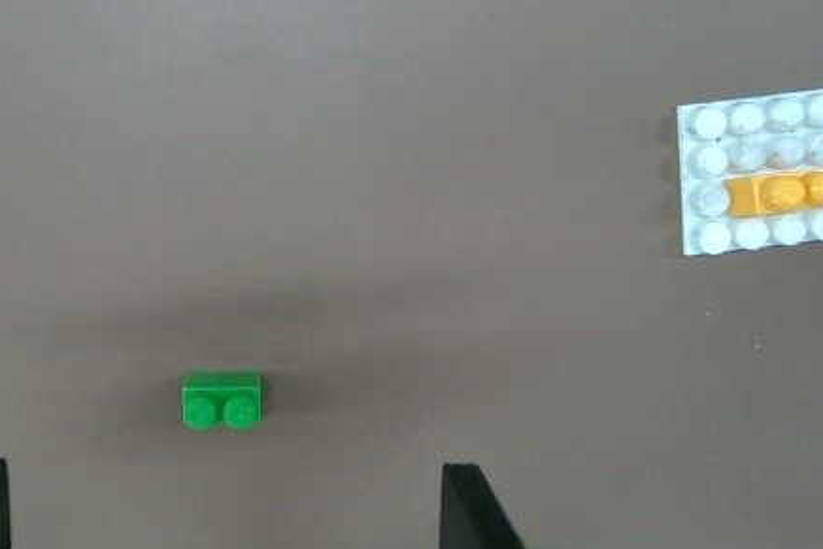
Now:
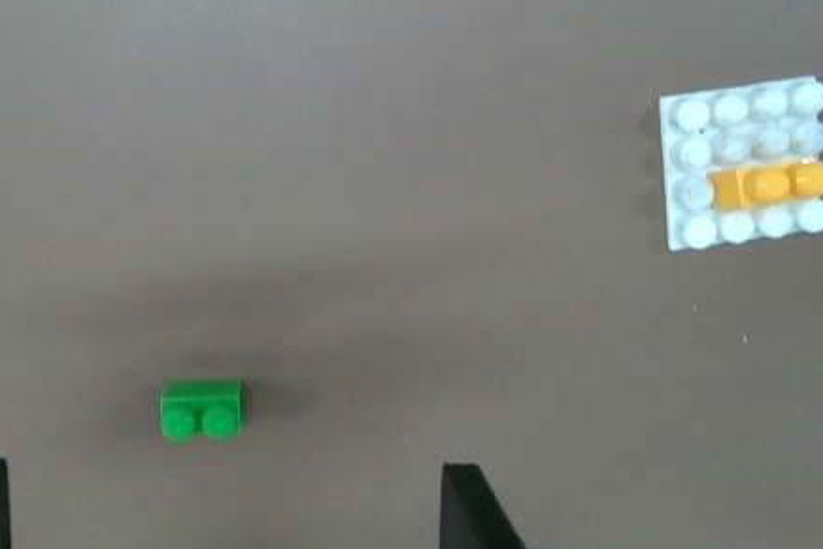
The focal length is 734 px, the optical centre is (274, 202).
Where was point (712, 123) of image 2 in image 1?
[729, 132]
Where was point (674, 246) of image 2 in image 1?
[689, 251]
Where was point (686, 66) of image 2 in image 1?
[704, 76]
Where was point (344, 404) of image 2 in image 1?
[361, 399]
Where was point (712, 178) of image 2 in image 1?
[728, 185]
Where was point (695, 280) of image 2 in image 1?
[709, 285]
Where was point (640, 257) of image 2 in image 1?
[655, 262]
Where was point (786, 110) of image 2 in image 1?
[801, 120]
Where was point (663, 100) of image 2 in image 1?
[681, 109]
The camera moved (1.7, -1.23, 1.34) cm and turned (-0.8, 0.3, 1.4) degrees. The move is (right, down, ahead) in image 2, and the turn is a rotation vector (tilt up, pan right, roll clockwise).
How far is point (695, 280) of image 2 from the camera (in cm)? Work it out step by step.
Same point in image 1: (709, 285)
Lens distortion: small
With the camera's turn undone = (709, 285) rotated by (0.8, -0.3, -1.4) degrees = (705, 264)
Disparity in y = 264 - 280 = -16 px
Pixels from centre = 264 - 202 = 62 px
Depth = (focal length * move down - pixels from centre * move ahead) / disparity = (734 * (-1.23) - 62 * 1.34) / (-16) = (-902.82 - 83.08) / (-16) = -985.9 / (-16) = 61.6 cm
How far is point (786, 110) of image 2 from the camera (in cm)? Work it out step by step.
Same point in image 1: (801, 120)
Lens distortion: small
With the camera's turn undone = (801, 120) rotated by (0.8, -0.3, -1.4) degrees = (794, 97)
Disparity in y = 97 - 110 = -13 px
Pixels from centre = 97 - 202 = -105 px
Depth = (focal length * move down - pixels from centre * move ahead) / disparity = (734 * (-1.23) - (-105) * 1.34) / (-13) = (-902.82 - (-140.7)) / (-13) = -762.12 / (-13) = 58.6 cm
